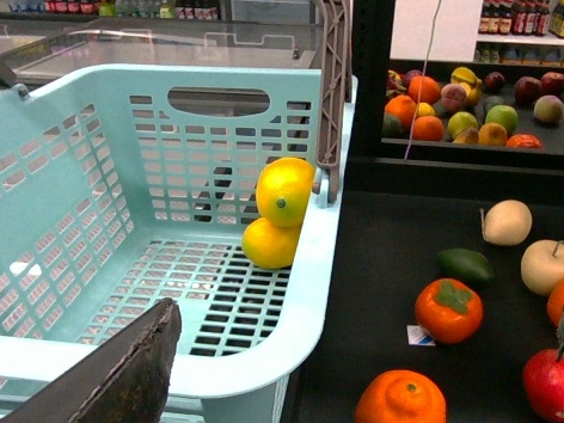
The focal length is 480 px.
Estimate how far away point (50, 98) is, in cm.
41.1
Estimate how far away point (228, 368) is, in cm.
16.1
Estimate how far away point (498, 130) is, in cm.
112.8
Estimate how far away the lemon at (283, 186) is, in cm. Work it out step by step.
Physical size ≈ 6.3 cm
Edges: (275, 223), (291, 157)
Size in the image = sqrt((291 - 275)^2 + (223 - 157)^2) = 68 px
Depth = focal length * physical size / size in the image = 480 * 6.3 / 68 = 44.5 cm
